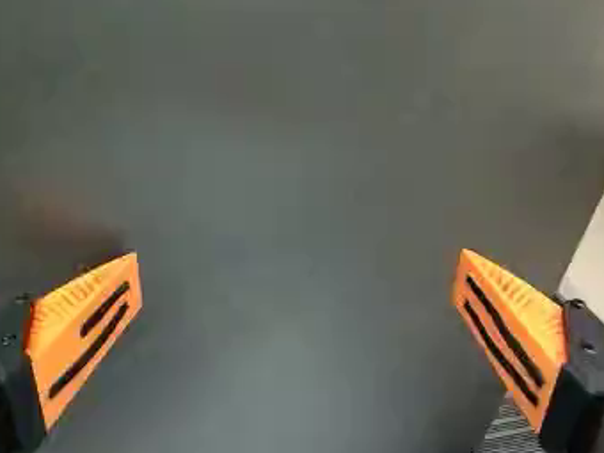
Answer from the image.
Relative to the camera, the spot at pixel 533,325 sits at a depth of 13.9 cm.
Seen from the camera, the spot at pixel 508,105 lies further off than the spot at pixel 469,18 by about 6.2 cm.
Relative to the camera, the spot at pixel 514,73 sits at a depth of 25.5 cm.
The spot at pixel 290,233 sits 23.1 cm from the camera.
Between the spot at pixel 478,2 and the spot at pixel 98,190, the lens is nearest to the spot at pixel 98,190.
